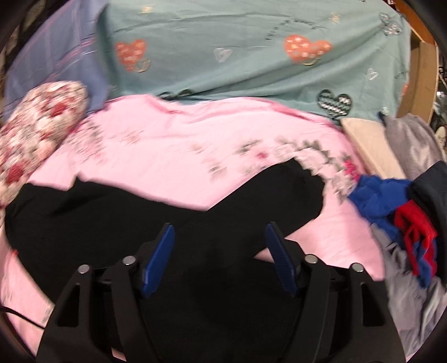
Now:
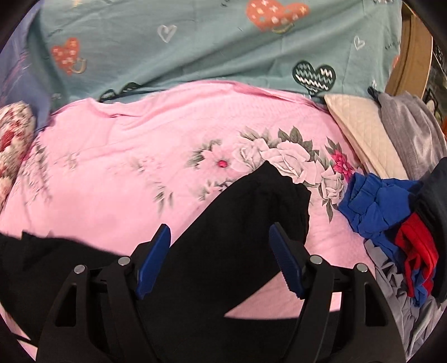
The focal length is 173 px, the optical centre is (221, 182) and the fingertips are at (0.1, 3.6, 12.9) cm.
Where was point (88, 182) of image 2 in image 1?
[149, 154]
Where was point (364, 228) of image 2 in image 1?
[369, 212]
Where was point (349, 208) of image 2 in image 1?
[356, 196]
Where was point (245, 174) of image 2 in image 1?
[278, 164]
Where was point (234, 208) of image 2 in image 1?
[267, 185]
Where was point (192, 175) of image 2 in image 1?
[239, 159]
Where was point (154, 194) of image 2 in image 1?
[208, 167]
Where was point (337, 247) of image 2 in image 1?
[347, 223]
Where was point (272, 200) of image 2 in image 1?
[296, 183]
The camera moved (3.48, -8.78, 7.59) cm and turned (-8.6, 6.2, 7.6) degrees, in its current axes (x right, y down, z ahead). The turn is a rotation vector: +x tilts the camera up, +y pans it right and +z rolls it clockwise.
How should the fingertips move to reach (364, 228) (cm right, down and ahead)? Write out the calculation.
Same point in image 1: (369, 212)
Lens distortion: too large to triangulate
Depth by eye ≈ 18.8 cm
Right of the camera ≈ 21.9 cm
Down from the camera ≈ 7.1 cm
Offset = (right, down, depth) − fingertips = (21.9, 7.1, 18.8) − (0.1, 3.6, 12.9) = (21.8, 3.5, 5.9) cm
Between the fingers? no
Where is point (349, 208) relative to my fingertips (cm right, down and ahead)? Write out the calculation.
Same point in image 1: (356, 196)
Lens distortion: too large to triangulate
Depth by eye ≈ 21.7 cm
Right of the camera ≈ 20.3 cm
Down from the camera ≈ 4.2 cm
Offset = (right, down, depth) − fingertips = (20.3, 4.2, 21.7) − (0.1, 3.6, 12.9) = (20.2, 0.6, 8.8) cm
Between the fingers? no
